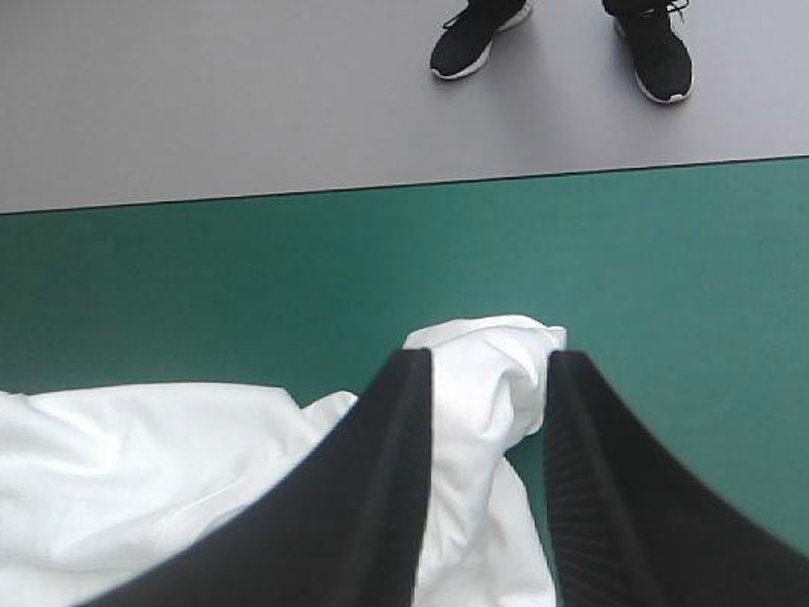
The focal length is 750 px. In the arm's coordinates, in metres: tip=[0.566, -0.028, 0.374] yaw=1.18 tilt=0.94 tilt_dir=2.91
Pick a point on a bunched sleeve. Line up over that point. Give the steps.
Bunched sleeve: at (483, 334)
Going straight down, the gripper lands at: (595, 590)
Gap right in the image ≈ -0.045 m
Gap up in the image ≈ 0.106 m
Image right, in the arm's axes = (cos(yaw), sin(yaw)) = (cos(1.18), sin(1.18)) = (0.381, 0.925)
Image up, in the arm's axes = (-sin(yaw), cos(yaw)) = (-0.925, 0.381)
Move = gap right × image right + gap up × image up = -0.045 × (0.381, 0.925) + 0.106 × (-0.925, 0.381) = (-0.115, -0.001) m
New position = tip + move = (0.566, -0.028) + (-0.115, -0.001) = (0.451, -0.029) m
Length of the move = √((-0.115)² + (-0.001)²) = 0.115 m
Already lined up (within 0.02 m)? 0.115 ≥ 0.02, so no
